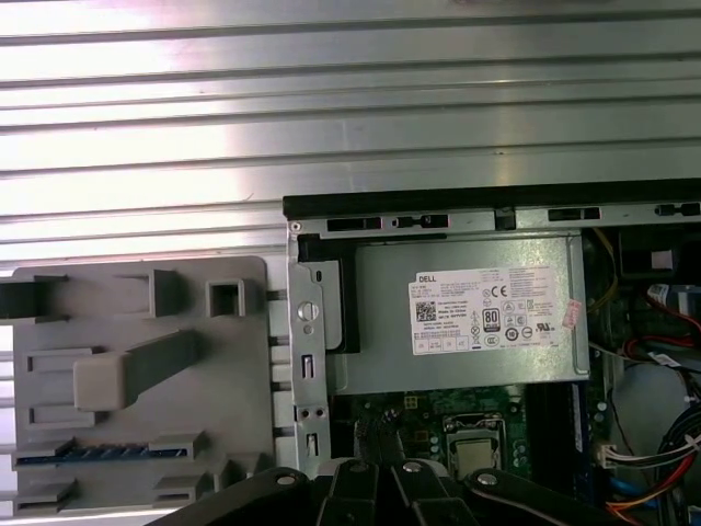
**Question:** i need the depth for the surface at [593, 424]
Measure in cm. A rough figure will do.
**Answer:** Somewhere near 36 cm.

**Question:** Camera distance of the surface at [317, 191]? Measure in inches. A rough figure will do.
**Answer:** 15 in from the camera.

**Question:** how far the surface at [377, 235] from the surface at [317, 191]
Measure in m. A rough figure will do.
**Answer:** 0.18 m

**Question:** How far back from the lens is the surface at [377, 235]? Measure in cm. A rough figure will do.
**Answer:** It's 22 cm away.

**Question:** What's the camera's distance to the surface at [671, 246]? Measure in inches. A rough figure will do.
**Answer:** About 9 in from the camera.

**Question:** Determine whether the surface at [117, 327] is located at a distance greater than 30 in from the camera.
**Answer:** no

